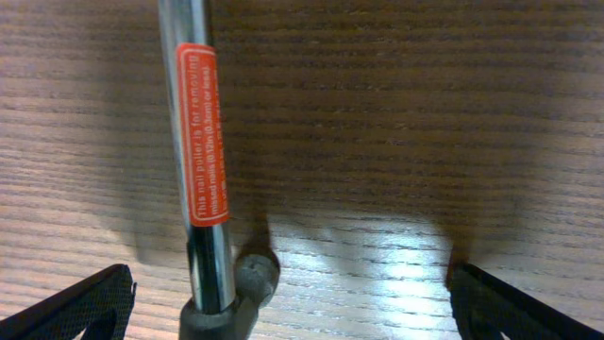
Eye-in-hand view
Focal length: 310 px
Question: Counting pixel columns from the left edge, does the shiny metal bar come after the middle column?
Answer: no

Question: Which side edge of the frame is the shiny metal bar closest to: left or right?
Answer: left

